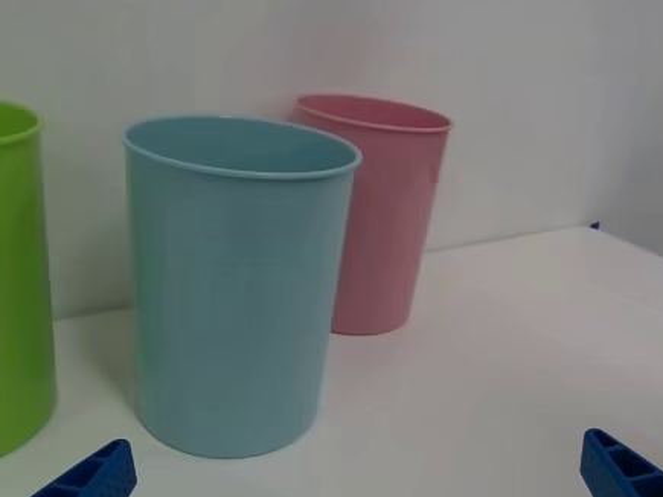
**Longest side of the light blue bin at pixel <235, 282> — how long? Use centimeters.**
26.9

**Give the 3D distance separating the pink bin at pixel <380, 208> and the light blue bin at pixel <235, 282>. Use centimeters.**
22.7

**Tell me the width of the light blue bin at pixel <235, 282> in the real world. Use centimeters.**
14.3

